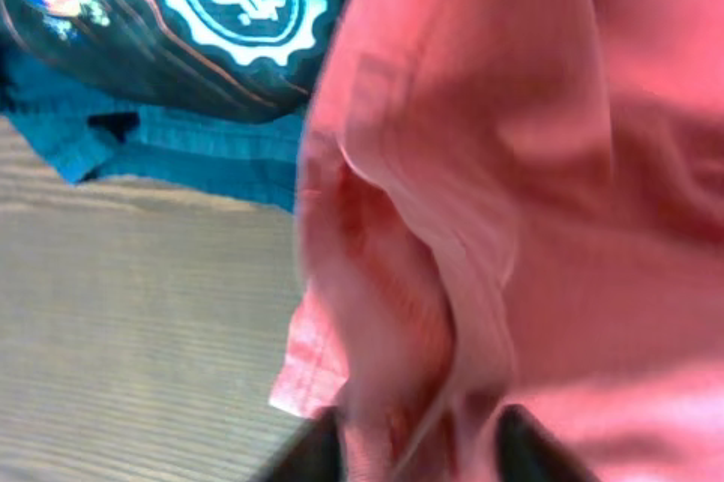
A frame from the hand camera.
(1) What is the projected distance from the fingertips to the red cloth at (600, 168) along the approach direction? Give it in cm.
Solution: 11.1
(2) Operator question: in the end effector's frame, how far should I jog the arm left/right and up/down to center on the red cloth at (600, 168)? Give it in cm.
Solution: right 6.9, up 2.1
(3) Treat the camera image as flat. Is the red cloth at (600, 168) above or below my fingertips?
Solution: above
